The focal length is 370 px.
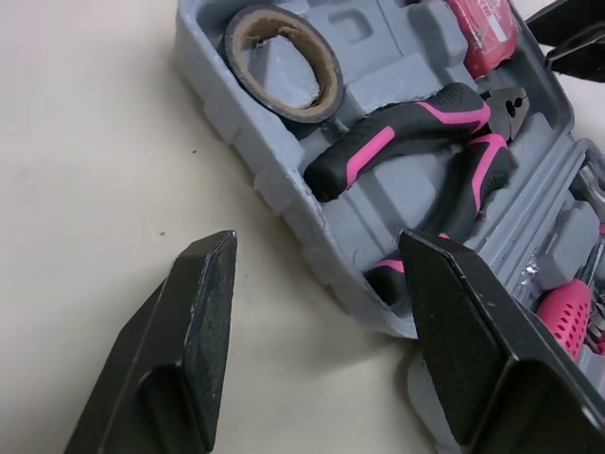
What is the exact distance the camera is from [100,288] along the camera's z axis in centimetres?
9.5

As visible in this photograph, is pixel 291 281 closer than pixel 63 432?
No

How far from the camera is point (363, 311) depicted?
0.353ft

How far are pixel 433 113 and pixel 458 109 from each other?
0.058 feet

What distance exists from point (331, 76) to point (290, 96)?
0.02m

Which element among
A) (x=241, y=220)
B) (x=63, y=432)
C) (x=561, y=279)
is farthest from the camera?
(x=561, y=279)

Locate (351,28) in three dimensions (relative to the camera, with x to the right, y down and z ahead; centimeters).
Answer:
(2.0, -8.1, 15.0)

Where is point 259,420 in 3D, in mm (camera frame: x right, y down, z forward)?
(-12, 53, 102)

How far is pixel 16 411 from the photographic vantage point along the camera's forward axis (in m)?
0.08

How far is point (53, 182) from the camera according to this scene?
0.10 metres

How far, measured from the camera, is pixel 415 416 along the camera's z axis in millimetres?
123

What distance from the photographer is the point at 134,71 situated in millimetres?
113

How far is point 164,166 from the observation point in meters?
0.11

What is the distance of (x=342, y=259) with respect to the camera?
0.331 ft

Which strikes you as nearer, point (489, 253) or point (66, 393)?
point (66, 393)

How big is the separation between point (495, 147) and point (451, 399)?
11.8 cm

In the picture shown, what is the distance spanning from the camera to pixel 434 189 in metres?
0.14

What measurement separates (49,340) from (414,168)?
4.97 inches

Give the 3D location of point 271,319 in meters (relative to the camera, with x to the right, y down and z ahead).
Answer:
(-0.009, 0.028, 0.111)

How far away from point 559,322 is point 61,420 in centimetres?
17.1

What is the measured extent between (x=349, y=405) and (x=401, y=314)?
0.113 ft

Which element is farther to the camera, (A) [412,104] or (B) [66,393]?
(A) [412,104]

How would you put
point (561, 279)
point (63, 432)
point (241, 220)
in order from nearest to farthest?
point (63, 432), point (241, 220), point (561, 279)
